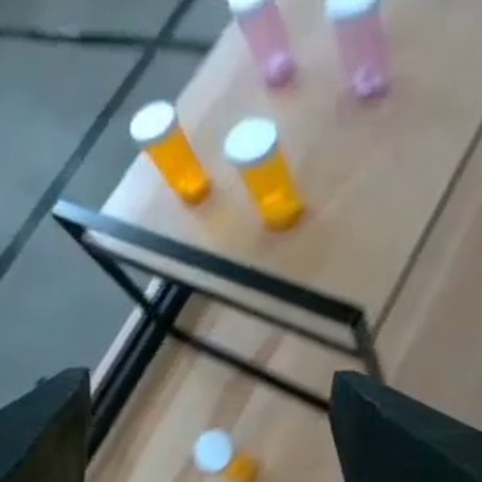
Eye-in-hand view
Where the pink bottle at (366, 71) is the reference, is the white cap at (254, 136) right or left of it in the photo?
Left.
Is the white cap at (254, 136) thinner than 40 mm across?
Yes.
